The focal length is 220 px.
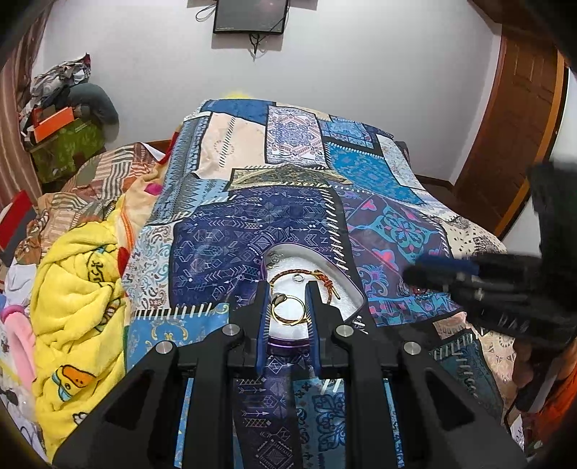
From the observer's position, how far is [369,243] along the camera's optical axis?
27.4cm

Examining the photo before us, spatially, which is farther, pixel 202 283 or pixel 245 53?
pixel 245 53

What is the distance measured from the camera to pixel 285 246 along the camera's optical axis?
21.7 cm

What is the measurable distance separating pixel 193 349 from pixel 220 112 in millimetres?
653

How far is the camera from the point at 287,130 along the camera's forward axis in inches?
24.67

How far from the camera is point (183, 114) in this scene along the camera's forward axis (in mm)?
1181

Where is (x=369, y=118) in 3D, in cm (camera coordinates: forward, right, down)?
(138.0, 57.8, -82.9)

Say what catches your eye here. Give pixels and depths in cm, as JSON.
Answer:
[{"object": "purple tin", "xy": [288, 341], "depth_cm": 15.5}, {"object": "box", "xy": [346, 288], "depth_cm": 19.5}]

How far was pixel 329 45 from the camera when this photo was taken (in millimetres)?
990

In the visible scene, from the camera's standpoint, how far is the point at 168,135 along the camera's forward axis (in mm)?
1250

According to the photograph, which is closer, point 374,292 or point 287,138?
point 374,292

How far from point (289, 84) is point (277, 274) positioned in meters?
1.37

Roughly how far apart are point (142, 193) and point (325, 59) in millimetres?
1311

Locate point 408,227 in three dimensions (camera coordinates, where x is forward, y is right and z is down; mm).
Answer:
(306, 183, -8)

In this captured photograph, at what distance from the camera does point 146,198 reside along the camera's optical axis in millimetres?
394

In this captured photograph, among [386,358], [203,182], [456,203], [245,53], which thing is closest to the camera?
[386,358]

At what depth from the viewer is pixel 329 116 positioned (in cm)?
74.9

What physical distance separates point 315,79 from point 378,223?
1.29m
